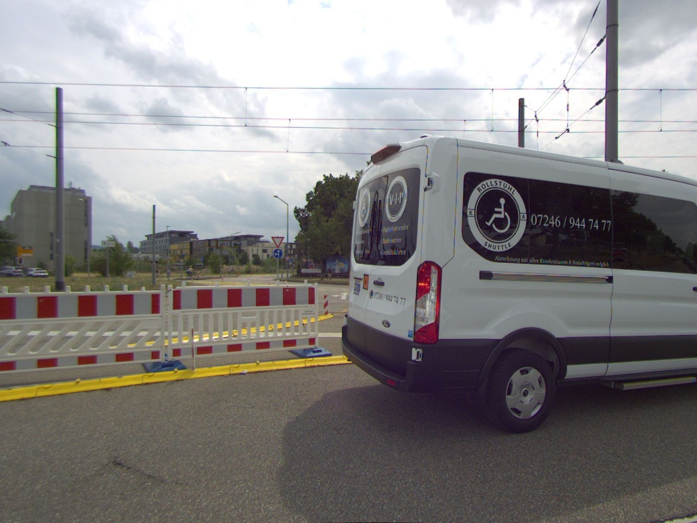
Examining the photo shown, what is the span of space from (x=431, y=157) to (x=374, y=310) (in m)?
1.27

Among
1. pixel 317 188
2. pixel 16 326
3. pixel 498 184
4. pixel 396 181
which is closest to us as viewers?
pixel 396 181

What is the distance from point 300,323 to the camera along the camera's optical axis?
926 cm

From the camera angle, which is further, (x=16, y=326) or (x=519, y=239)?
(x=16, y=326)

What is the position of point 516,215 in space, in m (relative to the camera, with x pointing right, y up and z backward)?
(1.42, 0.37, -3.53)

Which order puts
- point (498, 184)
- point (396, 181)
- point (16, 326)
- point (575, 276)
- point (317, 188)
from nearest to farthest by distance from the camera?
point (396, 181)
point (498, 184)
point (575, 276)
point (16, 326)
point (317, 188)

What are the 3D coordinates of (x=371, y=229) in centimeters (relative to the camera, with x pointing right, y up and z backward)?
(20, 26, -372)

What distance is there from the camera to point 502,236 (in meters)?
3.50

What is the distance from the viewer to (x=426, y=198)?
129 inches

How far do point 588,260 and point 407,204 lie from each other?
1900mm

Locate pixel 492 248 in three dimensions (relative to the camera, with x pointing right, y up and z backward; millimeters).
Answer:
(1216, 108, -3535)

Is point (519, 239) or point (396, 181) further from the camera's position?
point (519, 239)

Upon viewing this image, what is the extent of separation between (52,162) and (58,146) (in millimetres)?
745

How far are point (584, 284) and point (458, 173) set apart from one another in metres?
1.63

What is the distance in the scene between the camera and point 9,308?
525cm

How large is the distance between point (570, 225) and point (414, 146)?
163 cm

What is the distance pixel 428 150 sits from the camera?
3.33m

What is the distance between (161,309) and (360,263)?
30.6 feet

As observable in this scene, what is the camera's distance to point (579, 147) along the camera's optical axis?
381 cm

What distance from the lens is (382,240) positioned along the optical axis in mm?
3657

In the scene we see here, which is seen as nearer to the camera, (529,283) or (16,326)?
(529,283)

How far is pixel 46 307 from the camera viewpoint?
5.39 m

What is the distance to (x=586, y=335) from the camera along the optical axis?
3.84 metres
